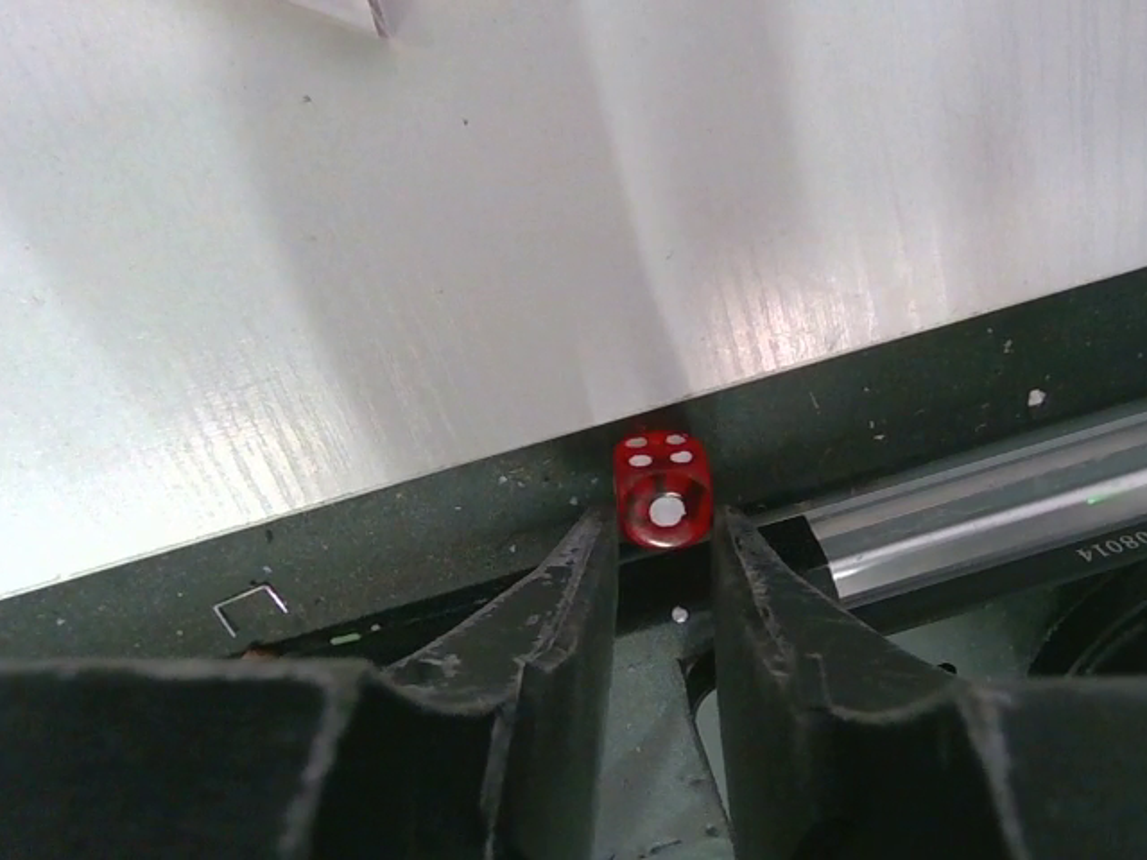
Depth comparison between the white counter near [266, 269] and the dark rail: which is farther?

dark rail

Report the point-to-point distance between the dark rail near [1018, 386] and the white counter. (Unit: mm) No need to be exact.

140

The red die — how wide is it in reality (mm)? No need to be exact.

18

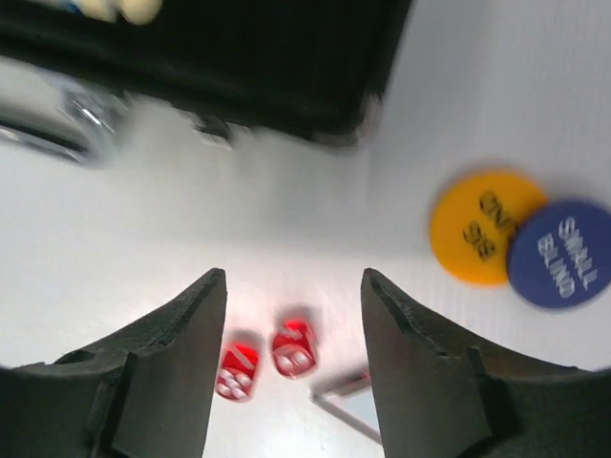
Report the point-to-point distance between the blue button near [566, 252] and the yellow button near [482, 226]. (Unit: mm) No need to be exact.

34

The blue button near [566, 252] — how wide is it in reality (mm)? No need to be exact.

46

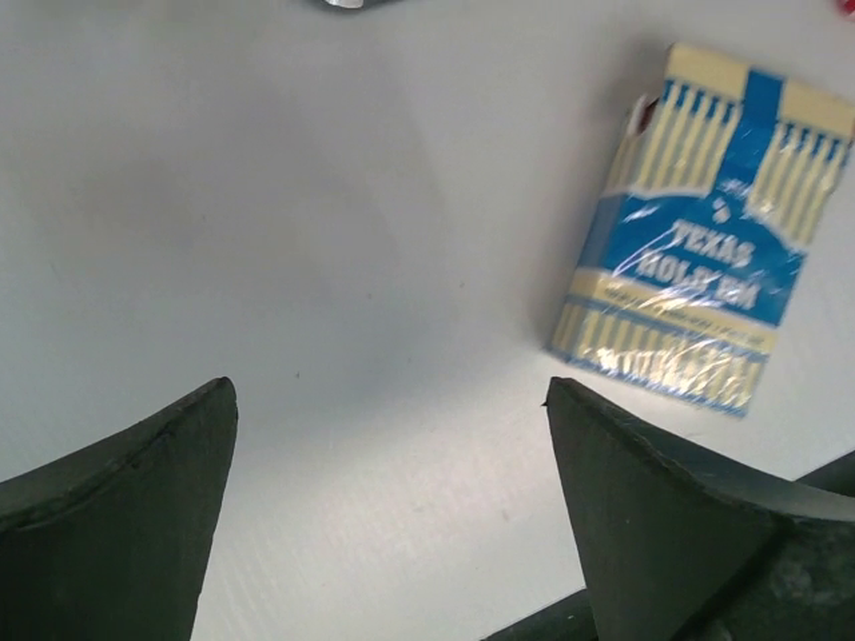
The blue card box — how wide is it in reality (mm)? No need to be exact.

68

